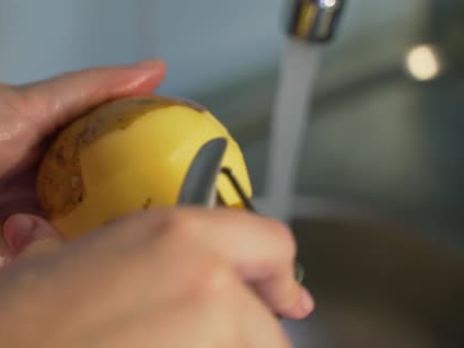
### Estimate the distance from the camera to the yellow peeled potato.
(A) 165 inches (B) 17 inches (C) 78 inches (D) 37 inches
B

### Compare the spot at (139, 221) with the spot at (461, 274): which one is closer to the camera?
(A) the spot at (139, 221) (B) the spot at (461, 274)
A

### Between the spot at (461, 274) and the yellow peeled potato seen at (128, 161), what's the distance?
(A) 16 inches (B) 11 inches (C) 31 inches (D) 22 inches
B

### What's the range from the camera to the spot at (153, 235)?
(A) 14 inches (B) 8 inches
A

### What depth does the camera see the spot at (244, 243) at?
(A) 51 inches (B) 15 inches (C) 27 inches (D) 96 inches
B

